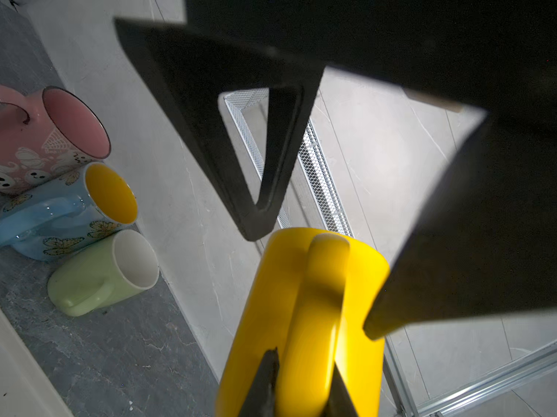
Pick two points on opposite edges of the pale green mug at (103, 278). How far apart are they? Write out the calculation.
Physical span ≈ 7.4 cm
Edge pixels: (89, 246), (114, 302)
Span in pixels = √((114 - 89)² + (302 - 246)²) = 61 px
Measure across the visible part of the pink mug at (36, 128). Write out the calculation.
Physical span ≈ 10.2 cm
Edge pixels: (36, 91), (36, 185)
Span in pixels = 185 - 91 = 94 px
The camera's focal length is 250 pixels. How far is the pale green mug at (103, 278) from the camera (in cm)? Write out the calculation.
Distance from the camera = focal length · physical span / span in pixels = 250 · 7.4 / 61 = 30.3 cm
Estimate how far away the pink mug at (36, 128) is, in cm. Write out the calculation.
Distance from the camera = focal length · physical span / span in pixels = 250 · 10.2 / 94 = 27.1 cm
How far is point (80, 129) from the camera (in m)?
0.339
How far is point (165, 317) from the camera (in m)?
0.506
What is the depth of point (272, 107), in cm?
10.1
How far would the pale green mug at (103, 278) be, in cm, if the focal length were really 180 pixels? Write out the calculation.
Distance from the camera = focal length · physical span / span in pixels = 180 · 7.4 / 61 = 21.8 cm
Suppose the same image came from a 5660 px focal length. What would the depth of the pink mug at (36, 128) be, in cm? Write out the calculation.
Distance from the camera = focal length · physical span / span in pixels = 5660 · 10.2 / 94 = 614.2 cm
